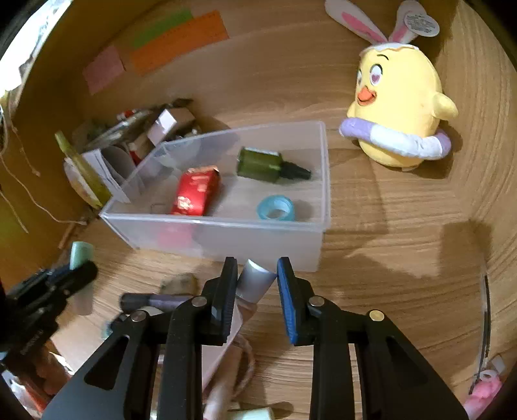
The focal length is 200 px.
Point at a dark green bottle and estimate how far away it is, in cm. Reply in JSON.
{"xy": [262, 165], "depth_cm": 24.0}
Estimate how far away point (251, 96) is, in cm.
31.8
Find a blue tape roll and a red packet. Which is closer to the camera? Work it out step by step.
Blue tape roll: pixel (275, 208), depth ≈ 21.8 cm
Red packet: pixel (195, 191), depth ≈ 26.5 cm
Depths: 21.8 < 26.5
Answer: blue tape roll
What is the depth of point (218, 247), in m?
0.18
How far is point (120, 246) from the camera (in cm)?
27.0
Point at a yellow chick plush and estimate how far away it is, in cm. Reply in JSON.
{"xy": [397, 107], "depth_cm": 15.2}
